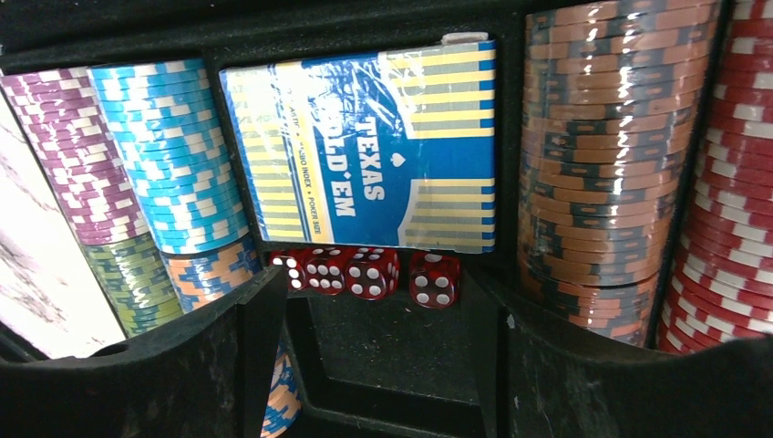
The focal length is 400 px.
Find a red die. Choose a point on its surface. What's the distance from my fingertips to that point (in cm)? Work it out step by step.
Where the fingertips would meet: pixel (374, 271), depth ≈ 14.9 cm
Red die: pixel (436, 269), depth ≈ 14.1 cm
Ahead = object depth − fingertip depth = 14.1 − 14.9 = -0.8 cm
Right of the fingertips ≈ 2.2 cm
Down from the fingertips ≈ -0.2 cm
Distance = √(ahead² + right² + down²) = √((-0.8)² + 2.2² + (-0.2)²) = 2.3 cm
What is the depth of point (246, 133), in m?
0.139
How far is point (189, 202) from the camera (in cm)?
14.2
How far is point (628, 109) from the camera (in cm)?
8.4
